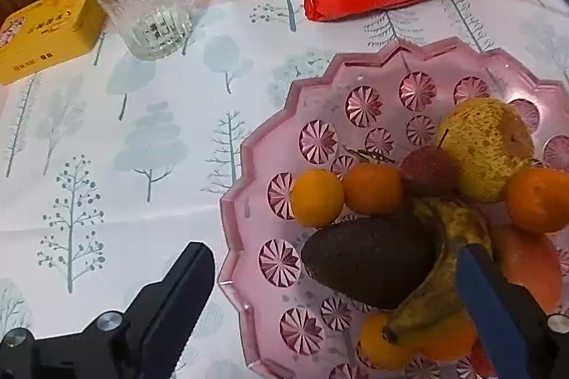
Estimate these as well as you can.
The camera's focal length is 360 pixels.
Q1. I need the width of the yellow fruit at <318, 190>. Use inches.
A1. 1.2 inches.

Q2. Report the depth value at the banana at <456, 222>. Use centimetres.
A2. 20.5 centimetres.

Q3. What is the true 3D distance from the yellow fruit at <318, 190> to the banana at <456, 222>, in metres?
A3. 0.084 metres.

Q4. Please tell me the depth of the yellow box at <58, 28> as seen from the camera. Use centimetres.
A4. 32.1 centimetres.

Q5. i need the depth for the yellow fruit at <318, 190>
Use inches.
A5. 8.3 inches.

